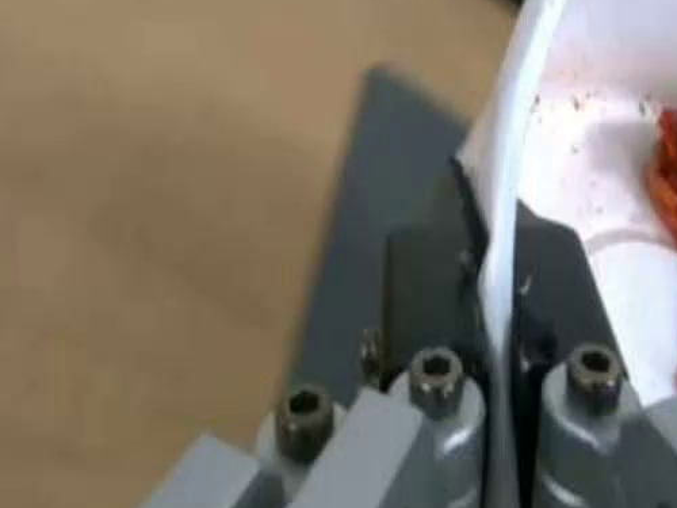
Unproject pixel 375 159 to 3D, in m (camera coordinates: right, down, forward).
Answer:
(0.023, -0.044, 0.397)

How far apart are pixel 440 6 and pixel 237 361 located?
284 millimetres

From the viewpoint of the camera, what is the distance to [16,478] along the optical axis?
0.263 meters

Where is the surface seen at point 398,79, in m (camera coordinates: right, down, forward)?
(0.041, -0.088, 0.437)

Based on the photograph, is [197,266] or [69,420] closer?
[69,420]

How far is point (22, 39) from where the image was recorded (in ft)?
1.129

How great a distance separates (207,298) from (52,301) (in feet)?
0.215

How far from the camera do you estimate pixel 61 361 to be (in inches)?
11.27

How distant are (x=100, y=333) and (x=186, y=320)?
0.036 metres

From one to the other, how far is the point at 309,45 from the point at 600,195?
0.242 meters

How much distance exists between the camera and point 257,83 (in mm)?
390

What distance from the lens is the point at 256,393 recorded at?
1.014 ft

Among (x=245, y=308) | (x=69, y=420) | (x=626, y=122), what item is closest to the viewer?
(x=626, y=122)

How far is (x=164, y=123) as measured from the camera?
354mm

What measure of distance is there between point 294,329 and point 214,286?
41 millimetres

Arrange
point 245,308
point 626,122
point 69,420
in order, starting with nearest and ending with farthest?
point 626,122 → point 69,420 → point 245,308

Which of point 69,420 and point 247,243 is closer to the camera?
point 69,420

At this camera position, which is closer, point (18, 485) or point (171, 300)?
point (18, 485)

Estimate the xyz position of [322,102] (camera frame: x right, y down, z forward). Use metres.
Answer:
(-0.009, -0.070, 0.402)

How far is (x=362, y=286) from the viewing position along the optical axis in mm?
353

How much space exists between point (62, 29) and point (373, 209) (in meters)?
0.179

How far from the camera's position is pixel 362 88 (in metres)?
0.419

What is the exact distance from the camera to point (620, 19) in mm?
208
